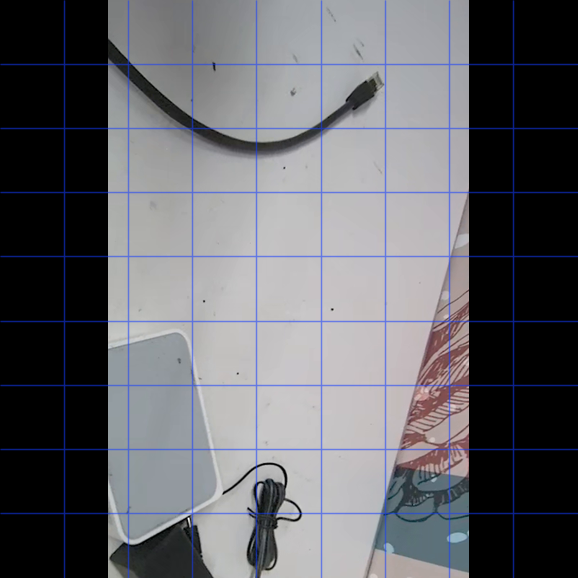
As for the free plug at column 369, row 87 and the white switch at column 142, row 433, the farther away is the free plug.
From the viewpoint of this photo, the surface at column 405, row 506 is 47.3 cm away.
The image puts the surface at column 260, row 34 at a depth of 37.8 cm.
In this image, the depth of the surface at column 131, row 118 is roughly 28.8 cm.
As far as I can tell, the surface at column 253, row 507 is 31.6 cm from the camera.
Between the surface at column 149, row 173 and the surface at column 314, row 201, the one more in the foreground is the surface at column 149, row 173.
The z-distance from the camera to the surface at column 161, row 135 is 30.1 cm.
